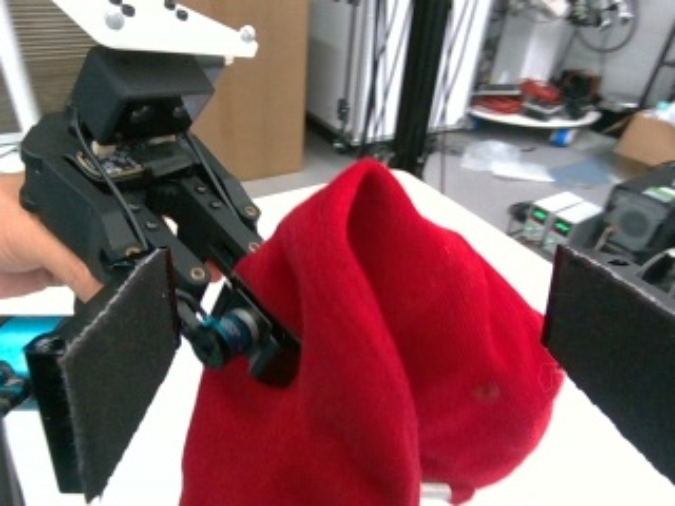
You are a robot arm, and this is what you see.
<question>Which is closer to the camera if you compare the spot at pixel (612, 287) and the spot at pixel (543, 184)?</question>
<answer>That would be the spot at pixel (612, 287).</answer>
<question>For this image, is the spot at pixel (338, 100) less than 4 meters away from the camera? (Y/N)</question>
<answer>Y</answer>
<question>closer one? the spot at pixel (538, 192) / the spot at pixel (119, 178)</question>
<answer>The spot at pixel (119, 178), it seems.</answer>
